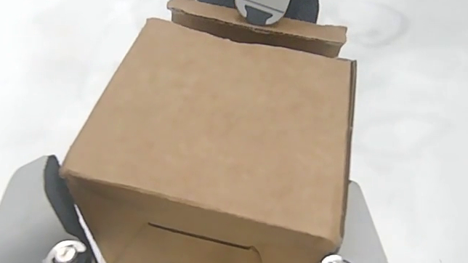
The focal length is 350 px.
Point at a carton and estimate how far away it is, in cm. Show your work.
Position in the image: (214, 141)
Edges: (77, 135), (346, 194)
Apparent size = sqrt((346 - 77)^2 + (194 - 135)^2) = 275 px
Actual size ≈ 7.8 cm
Depth = focal length * actual size / apparent size = 350 * 7.8 / 275 = 9.9 cm
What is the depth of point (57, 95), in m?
0.223
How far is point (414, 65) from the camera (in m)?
0.254
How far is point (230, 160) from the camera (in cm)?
9.7
